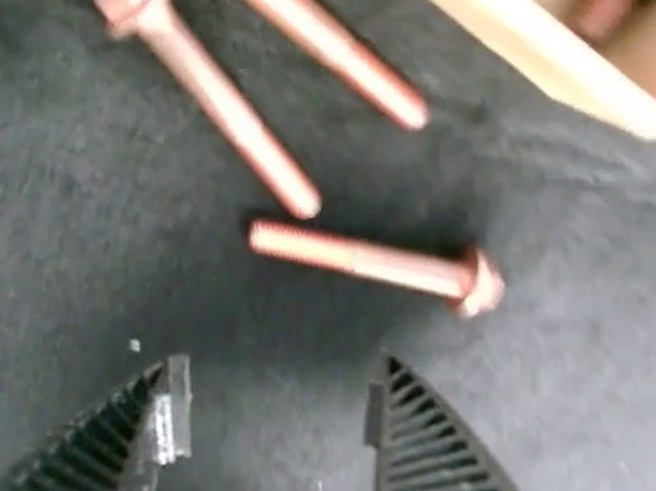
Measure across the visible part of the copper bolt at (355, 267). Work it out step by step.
Real size ≈ 6.6 cm
Edge pixels: (270, 256), (502, 287)
Apparent size = √((502 - 270)² + (287 - 256)²) = 234 px
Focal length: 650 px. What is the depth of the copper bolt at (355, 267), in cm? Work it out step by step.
Depth = focal length · real size / apparent size = 650 · 6.6 / 234 = 18.3 cm
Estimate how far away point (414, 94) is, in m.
0.163
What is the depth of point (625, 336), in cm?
19.1
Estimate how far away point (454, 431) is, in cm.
11.0
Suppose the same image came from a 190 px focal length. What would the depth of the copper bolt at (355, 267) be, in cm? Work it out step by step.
Depth = focal length · real size / apparent size = 190 · 6.6 / 234 = 5.4 cm
